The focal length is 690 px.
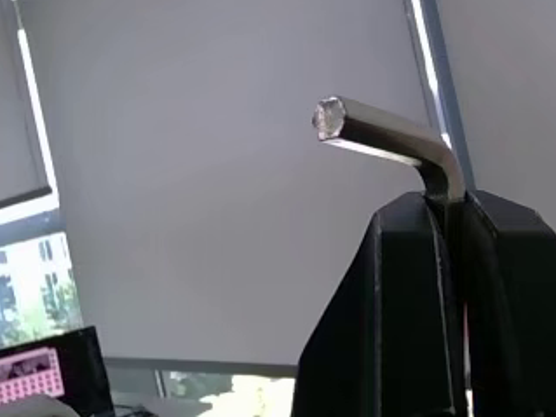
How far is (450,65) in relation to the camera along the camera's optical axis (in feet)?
2.65

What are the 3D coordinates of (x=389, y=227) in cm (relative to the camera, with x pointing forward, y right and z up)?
(8.0, 1.3, -0.2)

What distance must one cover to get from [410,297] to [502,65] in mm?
755

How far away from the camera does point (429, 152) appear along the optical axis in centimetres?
8.8

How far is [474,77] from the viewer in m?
0.79

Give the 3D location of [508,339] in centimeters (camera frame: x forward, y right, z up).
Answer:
(6.5, 2.2, -1.3)

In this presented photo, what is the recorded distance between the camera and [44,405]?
17.4 centimetres

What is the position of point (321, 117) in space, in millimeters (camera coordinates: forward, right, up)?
(89, 6, 12)

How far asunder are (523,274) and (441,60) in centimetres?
80.1

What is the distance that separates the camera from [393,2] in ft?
2.94

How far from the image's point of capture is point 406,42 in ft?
2.91

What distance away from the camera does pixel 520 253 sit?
73mm

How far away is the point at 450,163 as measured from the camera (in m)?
0.09

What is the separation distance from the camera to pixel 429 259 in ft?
0.24
